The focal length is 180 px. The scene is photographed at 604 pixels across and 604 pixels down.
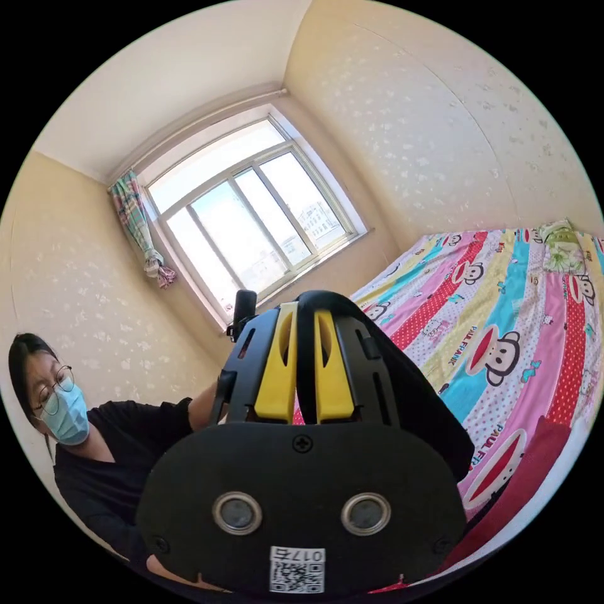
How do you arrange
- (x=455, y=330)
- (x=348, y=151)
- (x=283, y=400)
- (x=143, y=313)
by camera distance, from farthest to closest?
(x=348, y=151)
(x=143, y=313)
(x=455, y=330)
(x=283, y=400)

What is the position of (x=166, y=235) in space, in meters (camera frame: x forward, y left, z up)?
(1.523, 1.513, 0.802)

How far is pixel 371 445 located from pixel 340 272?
181.7 centimetres

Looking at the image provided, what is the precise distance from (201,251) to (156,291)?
25.14 inches

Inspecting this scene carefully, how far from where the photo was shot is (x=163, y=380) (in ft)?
3.10

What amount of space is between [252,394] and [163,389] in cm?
133.9

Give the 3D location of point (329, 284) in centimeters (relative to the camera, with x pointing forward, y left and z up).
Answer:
(177.2, -27.5, 24.2)

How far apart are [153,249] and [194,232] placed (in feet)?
1.64

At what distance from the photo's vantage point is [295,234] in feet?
6.18

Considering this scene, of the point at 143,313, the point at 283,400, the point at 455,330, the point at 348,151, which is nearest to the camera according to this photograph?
the point at 283,400

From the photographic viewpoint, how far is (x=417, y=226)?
1.46 meters

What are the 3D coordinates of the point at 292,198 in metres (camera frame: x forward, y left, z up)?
(1.816, 0.110, 1.263)

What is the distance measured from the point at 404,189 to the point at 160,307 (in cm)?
260.8

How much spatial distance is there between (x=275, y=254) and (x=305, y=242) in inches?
14.13

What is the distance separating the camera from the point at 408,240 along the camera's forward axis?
66.64 inches

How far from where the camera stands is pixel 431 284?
2.820 feet

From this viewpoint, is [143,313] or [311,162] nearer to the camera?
[143,313]

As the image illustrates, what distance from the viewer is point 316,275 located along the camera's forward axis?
5.708ft

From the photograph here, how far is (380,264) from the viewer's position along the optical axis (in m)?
1.85

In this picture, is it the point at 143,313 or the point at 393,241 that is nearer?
the point at 143,313

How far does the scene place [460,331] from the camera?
0.52m

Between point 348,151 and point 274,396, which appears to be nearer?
point 274,396

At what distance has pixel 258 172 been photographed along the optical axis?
1.67 meters
